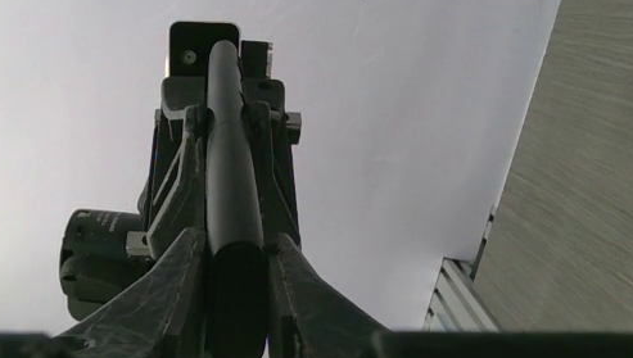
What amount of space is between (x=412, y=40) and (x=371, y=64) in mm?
52

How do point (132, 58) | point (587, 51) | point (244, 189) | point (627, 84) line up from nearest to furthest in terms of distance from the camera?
point (244, 189) → point (627, 84) → point (587, 51) → point (132, 58)

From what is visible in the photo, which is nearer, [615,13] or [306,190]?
[615,13]

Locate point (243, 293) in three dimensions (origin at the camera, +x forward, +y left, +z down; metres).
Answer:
(0.125, 0.017, 0.026)

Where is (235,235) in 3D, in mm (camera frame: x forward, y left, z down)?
(125, 19, 13)

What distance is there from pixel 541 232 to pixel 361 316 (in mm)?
479

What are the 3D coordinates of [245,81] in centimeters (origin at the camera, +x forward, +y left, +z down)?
(29.2, 3.8, -5.2)

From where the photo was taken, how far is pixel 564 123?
0.52 meters

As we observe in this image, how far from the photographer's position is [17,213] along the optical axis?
65.9cm

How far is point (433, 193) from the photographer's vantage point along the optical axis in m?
0.70

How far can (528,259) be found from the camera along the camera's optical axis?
0.54 m

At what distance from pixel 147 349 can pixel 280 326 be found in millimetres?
27

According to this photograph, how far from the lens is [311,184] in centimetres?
68.1

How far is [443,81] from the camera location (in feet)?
2.16

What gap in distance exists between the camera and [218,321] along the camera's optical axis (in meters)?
0.13

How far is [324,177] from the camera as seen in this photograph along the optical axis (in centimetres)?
68.0

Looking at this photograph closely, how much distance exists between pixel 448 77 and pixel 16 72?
0.50m

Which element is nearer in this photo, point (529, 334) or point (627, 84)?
point (529, 334)

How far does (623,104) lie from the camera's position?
17.66 inches

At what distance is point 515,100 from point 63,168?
0.54m

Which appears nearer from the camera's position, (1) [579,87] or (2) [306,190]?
(1) [579,87]

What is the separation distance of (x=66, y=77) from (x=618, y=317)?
0.58m

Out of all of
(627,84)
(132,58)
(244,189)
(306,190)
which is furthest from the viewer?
(306,190)
